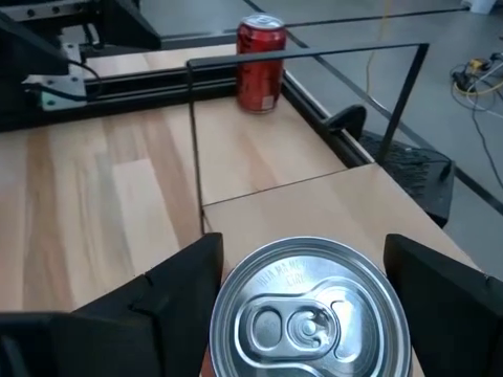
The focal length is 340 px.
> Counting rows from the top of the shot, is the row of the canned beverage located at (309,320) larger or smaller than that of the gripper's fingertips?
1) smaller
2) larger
2
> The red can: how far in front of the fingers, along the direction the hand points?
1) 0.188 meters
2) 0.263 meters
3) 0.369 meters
3
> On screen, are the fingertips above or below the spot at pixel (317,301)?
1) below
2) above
2
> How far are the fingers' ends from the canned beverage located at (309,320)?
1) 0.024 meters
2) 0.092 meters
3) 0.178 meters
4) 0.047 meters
1
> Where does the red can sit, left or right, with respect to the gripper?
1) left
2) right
1
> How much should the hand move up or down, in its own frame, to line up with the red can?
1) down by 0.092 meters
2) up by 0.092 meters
2
